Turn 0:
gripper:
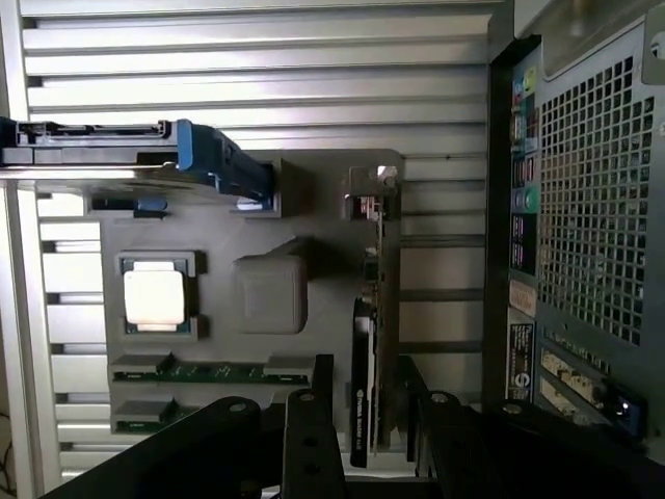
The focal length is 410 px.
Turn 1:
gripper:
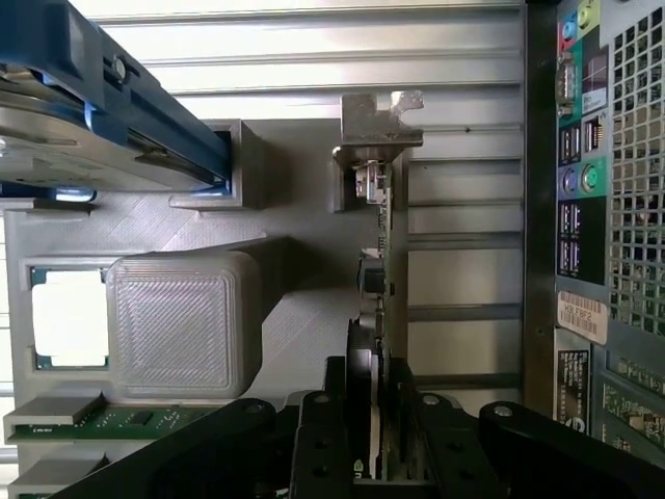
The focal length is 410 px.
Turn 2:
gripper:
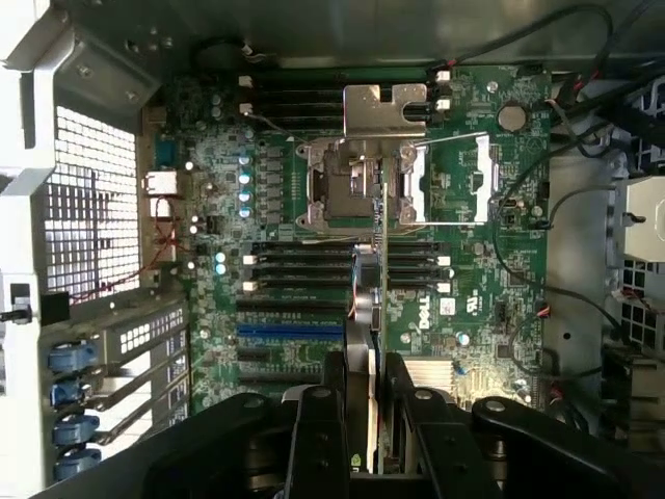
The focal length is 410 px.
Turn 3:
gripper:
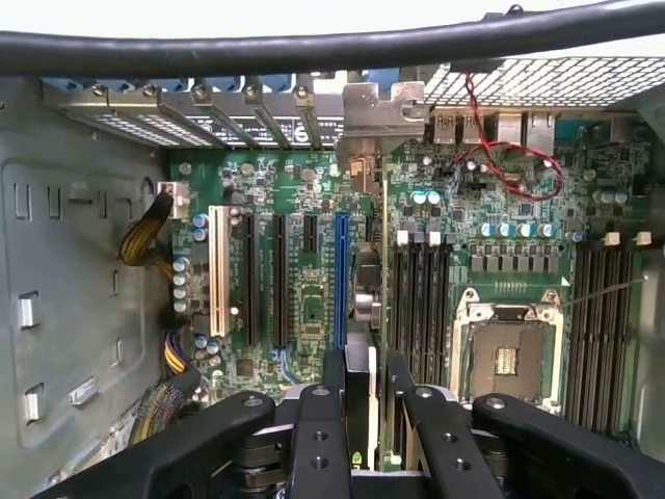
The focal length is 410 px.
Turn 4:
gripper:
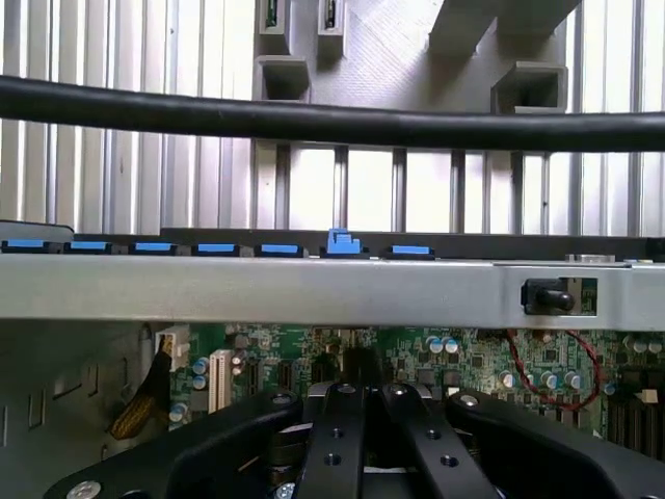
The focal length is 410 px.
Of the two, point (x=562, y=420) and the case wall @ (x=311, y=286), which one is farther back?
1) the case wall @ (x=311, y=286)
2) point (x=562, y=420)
2)
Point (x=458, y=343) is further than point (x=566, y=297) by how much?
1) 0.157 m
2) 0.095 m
1)
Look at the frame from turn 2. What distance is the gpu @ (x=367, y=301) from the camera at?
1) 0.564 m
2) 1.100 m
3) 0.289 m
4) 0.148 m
4)
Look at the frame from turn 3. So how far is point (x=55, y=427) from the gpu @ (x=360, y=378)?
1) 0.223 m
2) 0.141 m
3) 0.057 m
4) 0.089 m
2)
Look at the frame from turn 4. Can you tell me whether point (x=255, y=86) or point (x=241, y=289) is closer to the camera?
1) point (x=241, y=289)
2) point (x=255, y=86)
1)
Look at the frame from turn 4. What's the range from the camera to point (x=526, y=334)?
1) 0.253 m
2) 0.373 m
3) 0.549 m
1)
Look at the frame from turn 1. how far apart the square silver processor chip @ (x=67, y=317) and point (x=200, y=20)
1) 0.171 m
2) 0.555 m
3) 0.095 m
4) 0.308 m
1)
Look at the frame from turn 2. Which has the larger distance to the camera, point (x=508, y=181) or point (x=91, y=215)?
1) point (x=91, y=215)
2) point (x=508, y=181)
2)
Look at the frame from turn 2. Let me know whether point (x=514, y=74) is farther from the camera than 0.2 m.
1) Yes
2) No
1)
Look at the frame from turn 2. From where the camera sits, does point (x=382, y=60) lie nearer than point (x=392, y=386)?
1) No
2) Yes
1)
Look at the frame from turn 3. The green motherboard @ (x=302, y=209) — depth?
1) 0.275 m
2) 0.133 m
1)
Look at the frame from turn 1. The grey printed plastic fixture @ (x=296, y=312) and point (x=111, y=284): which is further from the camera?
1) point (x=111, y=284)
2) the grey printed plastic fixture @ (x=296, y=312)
2)
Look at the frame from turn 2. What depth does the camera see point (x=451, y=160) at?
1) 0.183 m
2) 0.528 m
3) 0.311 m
3)
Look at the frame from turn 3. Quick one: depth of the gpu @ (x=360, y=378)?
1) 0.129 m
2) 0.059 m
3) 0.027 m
1)
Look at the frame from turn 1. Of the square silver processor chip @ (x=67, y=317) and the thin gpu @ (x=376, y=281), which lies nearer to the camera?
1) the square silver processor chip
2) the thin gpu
2)
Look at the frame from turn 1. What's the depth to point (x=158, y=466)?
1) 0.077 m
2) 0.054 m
1)
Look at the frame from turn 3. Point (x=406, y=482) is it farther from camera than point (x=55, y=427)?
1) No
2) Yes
1)
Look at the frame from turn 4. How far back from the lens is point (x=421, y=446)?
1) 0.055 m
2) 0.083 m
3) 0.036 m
2)
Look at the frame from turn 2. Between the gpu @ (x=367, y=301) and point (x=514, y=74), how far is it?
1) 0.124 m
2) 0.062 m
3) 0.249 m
3)
